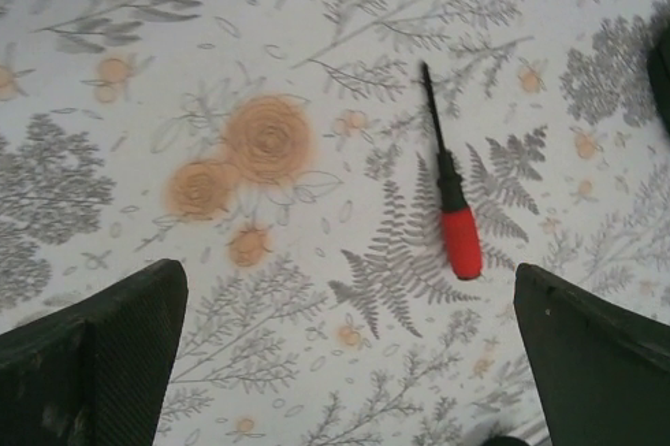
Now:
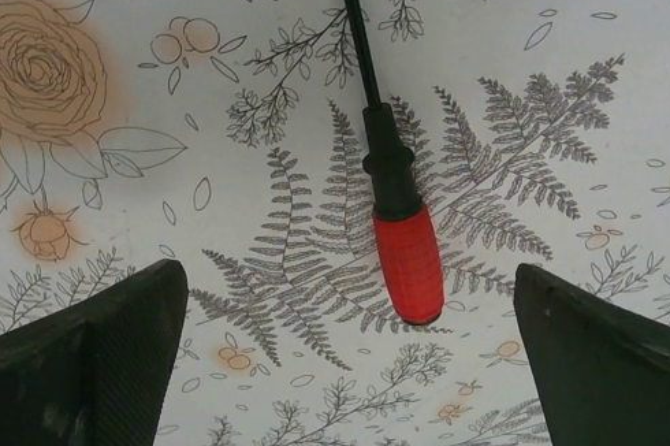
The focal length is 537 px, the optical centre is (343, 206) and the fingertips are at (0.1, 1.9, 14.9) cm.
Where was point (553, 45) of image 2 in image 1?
[516, 120]
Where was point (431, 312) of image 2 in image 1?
[475, 271]
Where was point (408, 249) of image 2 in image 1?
[461, 231]
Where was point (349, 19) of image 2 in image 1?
[429, 108]
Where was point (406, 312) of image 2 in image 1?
[461, 272]
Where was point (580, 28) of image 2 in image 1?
[527, 112]
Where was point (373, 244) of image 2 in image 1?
[437, 237]
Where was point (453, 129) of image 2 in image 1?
[475, 165]
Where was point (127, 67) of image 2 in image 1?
[318, 137]
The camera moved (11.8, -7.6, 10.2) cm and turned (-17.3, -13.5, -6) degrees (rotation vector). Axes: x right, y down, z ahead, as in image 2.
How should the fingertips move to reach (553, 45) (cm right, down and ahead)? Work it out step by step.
Same point in image 1: (516, 120)
Lens distortion: small
Without the rotation = (516, 120) rotated by (17.3, 13.5, 6) degrees = (719, -53)
Shift in x = 719 − 553 = 166 px
Pixels from centre = 719 − 343 = 376 px
Depth = (focal length × move right − pixels from centre × move ahead) / shift = (537 × 11.8 − 376 × 10.2) / 166 = (6336.6 − 3835.2) / 166 = 2501.4 / 166 = 15.1 cm
Right of the camera = (x − centre x) × depth / focal length = (553 − 343) × 15.1 / 537 = 5.9 cm
Down from the camera = (y − centre y) × depth / focal length = (45 − 206) × 15.1 / 537 = -4.5 cm
Offset = (right, down, depth) − fingertips = (5.9, -4.5, 15.1) − (0.1, 1.9, 14.9) = (5.8, -6.4, 0.2) cm
Between the fingers? no
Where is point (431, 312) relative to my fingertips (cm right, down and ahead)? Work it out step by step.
Same point in image 1: (475, 271)
Lens distortion: small
Without the rotation = (475, 271) rotated by (17.3, 13.5, 6) degrees = (622, 128)
Shift in x = 622 − 431 = 191 px
Pixels from centre = 622 − 343 = 279 px
Depth = (focal length × move right − pixels from centre × move ahead) / shift = (537 × 11.8 − 279 × 10.2) / 191 = (6336.6 − 2845.8) / 191 = 3490.8 / 191 = 18.3 cm
Right of the camera = (x − centre x) × depth / focal length = (431 − 343) × 18.3 / 537 = 3.0 cm
Down from the camera = (y − centre y) × depth / focal length = (312 − 206) × 18.3 / 537 = 3.6 cm
Offset = (right, down, depth) − fingertips = (3.0, 3.6, 18.3) − (0.1, 1.9, 14.9) = (2.9, 1.7, 3.4) cm
Between the fingers? no
